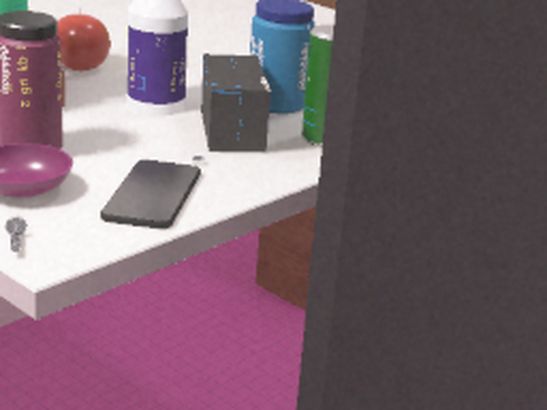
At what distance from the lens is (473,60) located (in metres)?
0.611

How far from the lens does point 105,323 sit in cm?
238.3

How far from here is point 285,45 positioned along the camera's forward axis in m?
1.223

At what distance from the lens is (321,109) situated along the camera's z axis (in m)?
1.154

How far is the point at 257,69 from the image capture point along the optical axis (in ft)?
3.866

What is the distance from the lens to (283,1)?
1.257 metres

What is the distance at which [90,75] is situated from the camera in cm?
134.2

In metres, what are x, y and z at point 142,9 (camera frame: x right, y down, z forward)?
(-0.151, -0.226, 1.180)

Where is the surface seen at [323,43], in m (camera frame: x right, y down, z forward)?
(0.056, -0.180, 1.123)

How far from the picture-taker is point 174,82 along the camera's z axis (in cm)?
121.7

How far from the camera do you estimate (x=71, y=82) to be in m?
1.314
